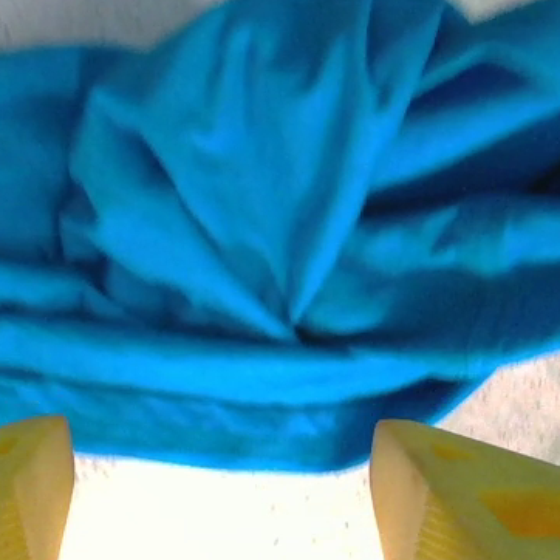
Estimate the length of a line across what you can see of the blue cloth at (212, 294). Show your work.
Physical span ≈ 17.0 cm
Endpoints: (210, 11), (214, 464)
Span in pixels = √((214 − 210)² + (464 − 11)²) = 453 px
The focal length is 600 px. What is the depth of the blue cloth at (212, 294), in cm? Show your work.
Depth = focal length × physical span ÷ span in pixels = 600 × 17.0 ÷ 453 = 22.5 cm
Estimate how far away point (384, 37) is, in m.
0.184
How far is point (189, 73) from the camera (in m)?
0.204
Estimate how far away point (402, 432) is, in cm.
8.3
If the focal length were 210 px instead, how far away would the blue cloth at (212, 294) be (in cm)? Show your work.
Depth = focal length × physical span ÷ span in pixels = 210 × 17.0 ÷ 453 = 7.9 cm
